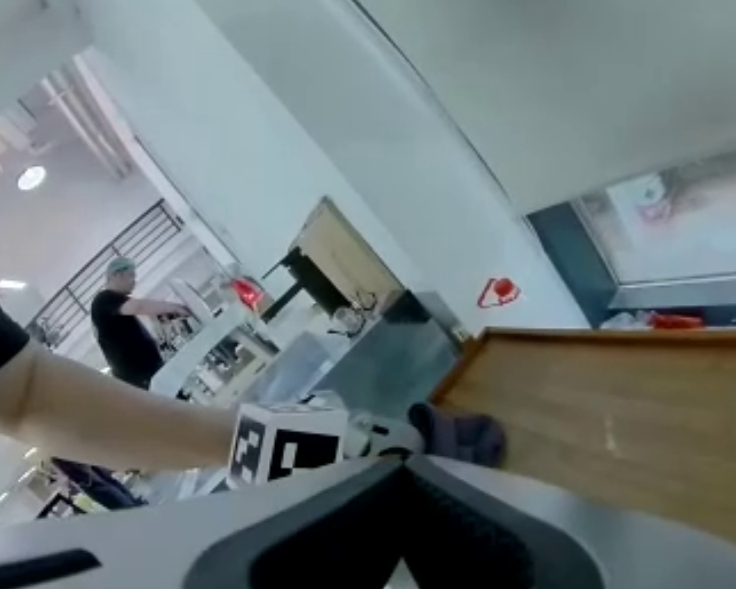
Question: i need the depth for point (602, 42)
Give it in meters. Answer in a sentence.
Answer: Relative to the camera, point (602, 42) sits at a depth of 0.287 m.

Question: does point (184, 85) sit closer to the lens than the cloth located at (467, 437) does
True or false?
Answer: false

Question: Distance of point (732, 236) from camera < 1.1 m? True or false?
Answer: true

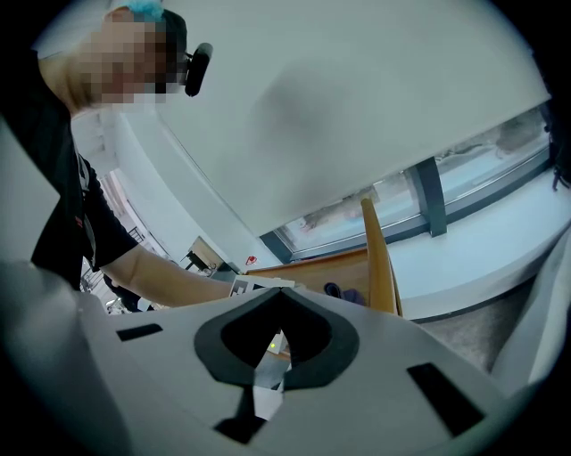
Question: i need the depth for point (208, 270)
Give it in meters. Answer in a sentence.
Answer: Relative to the camera, point (208, 270) sits at a depth of 0.712 m.

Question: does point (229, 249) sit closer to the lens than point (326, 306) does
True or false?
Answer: false

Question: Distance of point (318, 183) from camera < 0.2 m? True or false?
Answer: false

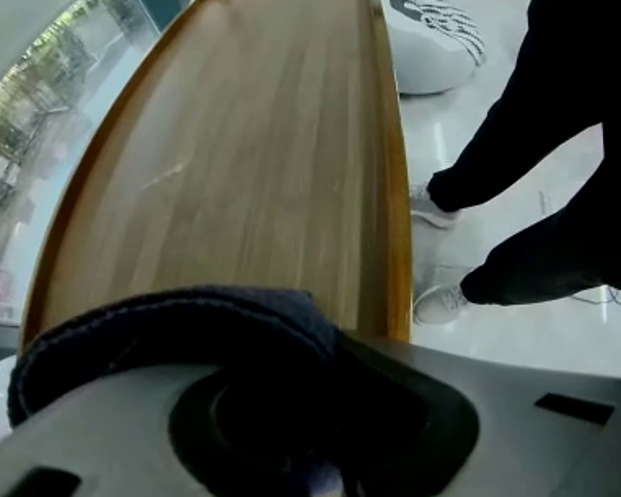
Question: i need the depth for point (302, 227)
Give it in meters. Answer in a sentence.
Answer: Relative to the camera, point (302, 227) sits at a depth of 0.147 m.

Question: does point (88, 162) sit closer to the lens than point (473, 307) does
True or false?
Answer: true

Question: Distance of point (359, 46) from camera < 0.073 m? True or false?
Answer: false

